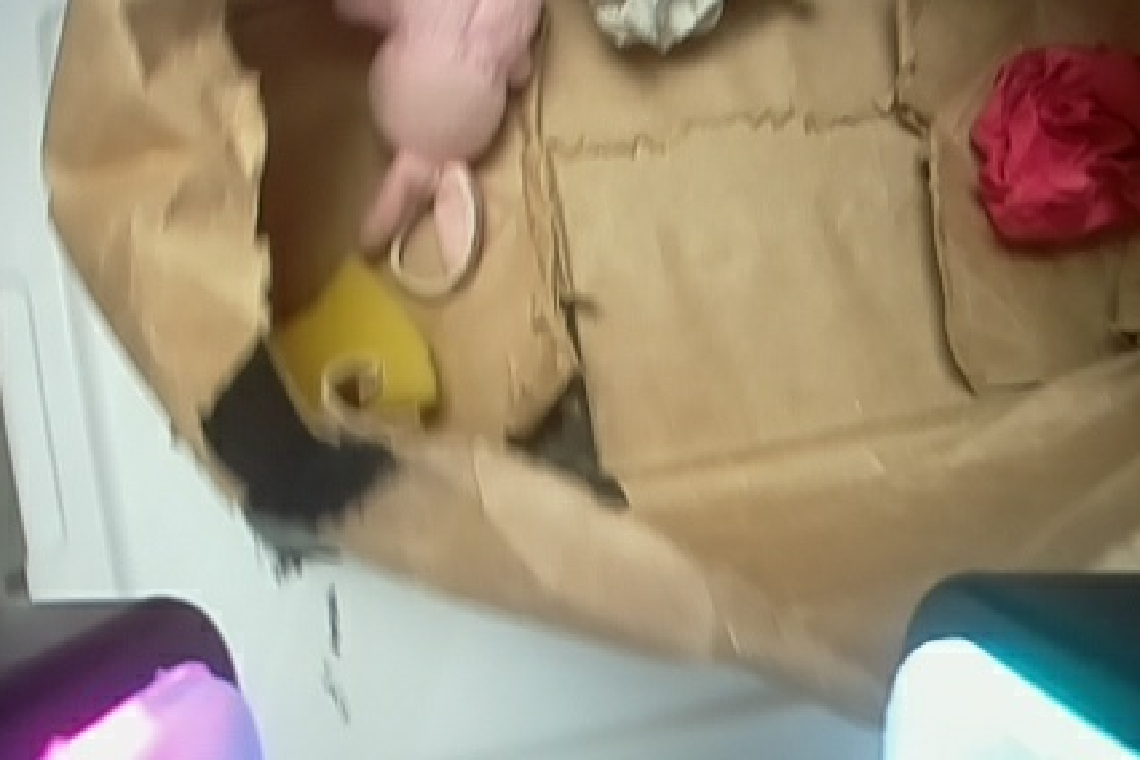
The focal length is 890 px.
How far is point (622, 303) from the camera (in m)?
0.25
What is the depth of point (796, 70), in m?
0.26
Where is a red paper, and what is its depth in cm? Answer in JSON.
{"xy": [1095, 143], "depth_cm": 22.4}
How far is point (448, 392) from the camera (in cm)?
24.5
